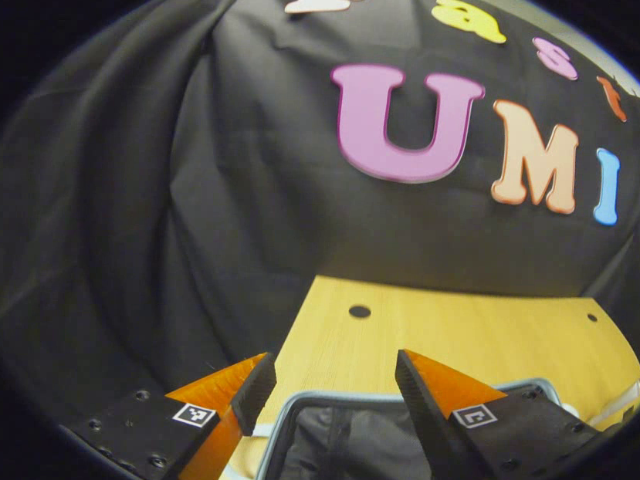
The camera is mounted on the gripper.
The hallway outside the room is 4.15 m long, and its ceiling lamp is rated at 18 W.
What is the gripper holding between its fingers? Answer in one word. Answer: Nothing
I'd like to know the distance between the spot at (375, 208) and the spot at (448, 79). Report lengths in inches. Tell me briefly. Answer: approx 14.9 inches
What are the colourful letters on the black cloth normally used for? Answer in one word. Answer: Spelling
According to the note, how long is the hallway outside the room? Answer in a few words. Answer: 4.15 m
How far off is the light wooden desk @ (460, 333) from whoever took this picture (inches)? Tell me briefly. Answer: Roughly 17.8 inches from the viewpoint.
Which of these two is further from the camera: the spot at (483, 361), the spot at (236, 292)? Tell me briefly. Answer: I'd go with the spot at (236, 292).
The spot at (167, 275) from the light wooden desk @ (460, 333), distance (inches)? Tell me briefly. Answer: Somewhere around 28.7 inches.
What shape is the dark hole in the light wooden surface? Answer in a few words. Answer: Round or oval
